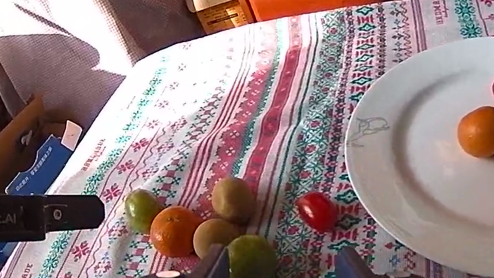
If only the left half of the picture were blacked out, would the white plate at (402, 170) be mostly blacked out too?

no

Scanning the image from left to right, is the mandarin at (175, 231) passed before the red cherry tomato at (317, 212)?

yes

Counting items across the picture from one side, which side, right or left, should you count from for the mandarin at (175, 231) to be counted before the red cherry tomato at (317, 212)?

left

